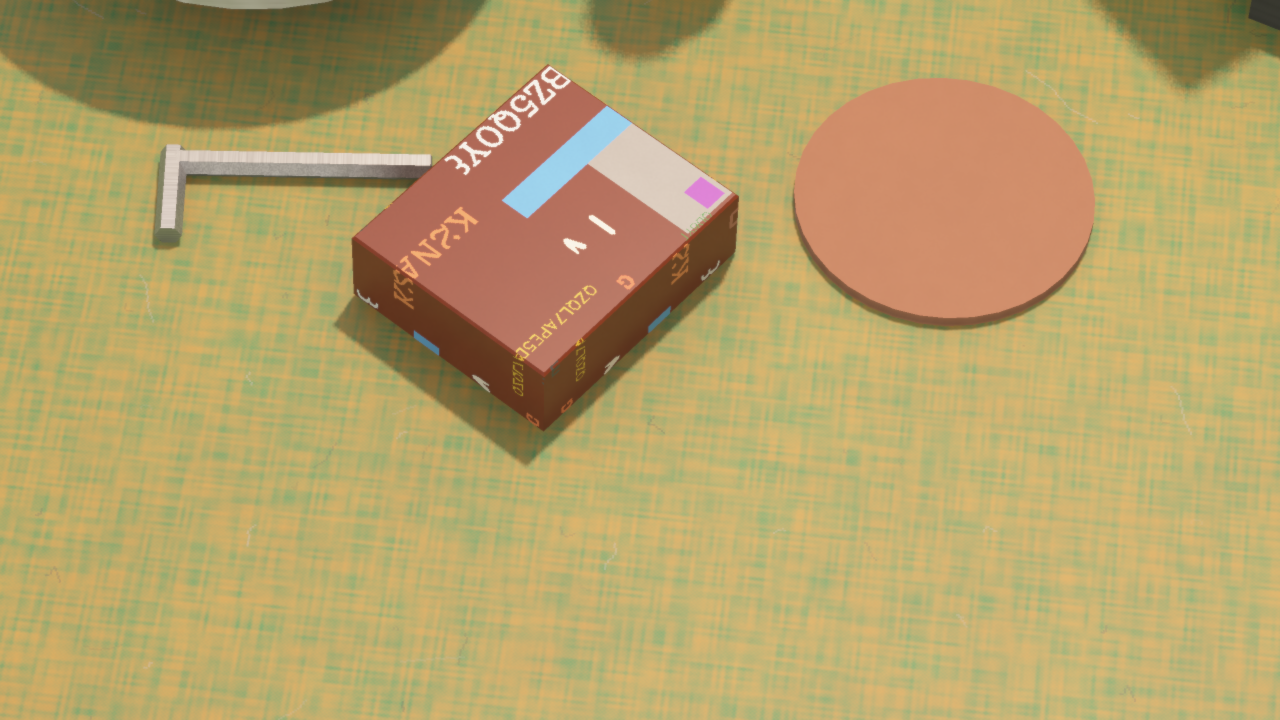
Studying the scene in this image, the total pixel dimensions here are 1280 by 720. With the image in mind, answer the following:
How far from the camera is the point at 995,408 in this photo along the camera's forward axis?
149.9cm

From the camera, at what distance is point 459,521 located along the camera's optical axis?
1.472 meters

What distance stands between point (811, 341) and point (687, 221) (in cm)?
5.2

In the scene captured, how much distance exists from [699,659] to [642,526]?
0.155 ft

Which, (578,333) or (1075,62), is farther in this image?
(1075,62)

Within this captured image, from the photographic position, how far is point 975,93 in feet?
5.124

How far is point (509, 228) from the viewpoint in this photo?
1497 mm

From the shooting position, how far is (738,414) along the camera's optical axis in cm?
149.6

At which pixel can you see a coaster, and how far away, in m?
[944,201], 1.538 m

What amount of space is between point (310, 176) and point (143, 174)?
0.165 feet

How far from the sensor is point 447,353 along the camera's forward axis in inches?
59.05

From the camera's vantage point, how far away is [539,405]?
1481 millimetres

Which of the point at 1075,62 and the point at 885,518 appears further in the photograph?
the point at 1075,62

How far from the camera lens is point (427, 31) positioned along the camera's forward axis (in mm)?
1576

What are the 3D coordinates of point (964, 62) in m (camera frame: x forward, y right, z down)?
(1.574, 0.099, -0.091)

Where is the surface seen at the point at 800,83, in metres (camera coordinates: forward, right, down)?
(1.568, 0.049, -0.084)

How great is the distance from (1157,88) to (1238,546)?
167 mm
